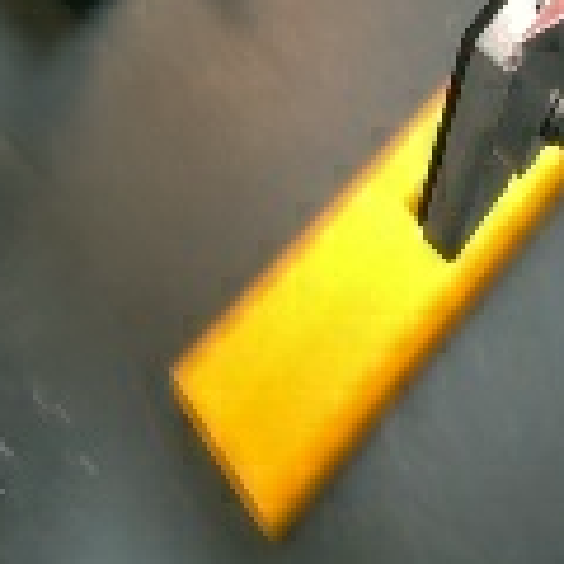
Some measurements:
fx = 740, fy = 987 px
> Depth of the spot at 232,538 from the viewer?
19.7 cm
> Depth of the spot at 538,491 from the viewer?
20.4 cm
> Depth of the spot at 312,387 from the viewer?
19.6 cm
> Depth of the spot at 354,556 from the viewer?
19.6 cm
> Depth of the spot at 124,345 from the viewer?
21.5 cm
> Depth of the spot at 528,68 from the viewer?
11.2 cm
